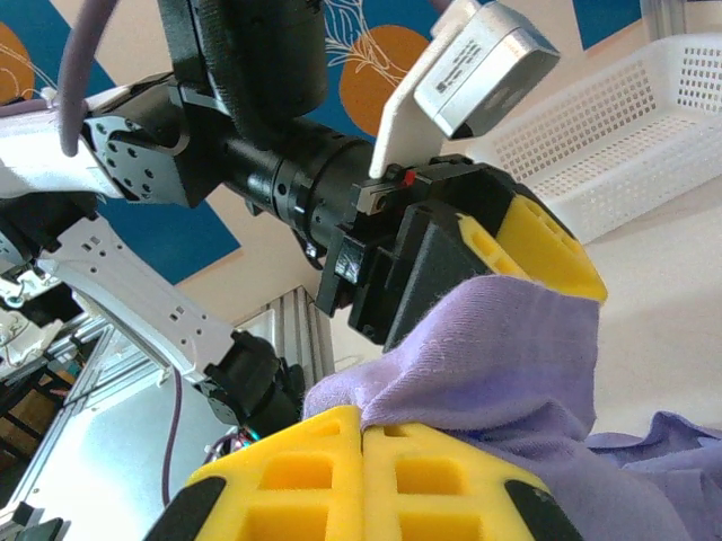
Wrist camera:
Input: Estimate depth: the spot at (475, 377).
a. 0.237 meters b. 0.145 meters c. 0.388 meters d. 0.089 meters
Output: d
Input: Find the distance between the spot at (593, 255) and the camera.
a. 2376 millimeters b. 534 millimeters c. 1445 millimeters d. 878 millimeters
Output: b
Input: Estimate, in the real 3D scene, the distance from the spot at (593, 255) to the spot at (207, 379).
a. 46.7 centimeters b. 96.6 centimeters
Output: a
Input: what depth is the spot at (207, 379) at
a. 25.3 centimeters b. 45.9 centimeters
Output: b
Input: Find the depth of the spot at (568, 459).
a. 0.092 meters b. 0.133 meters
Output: a
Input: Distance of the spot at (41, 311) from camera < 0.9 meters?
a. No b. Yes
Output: a
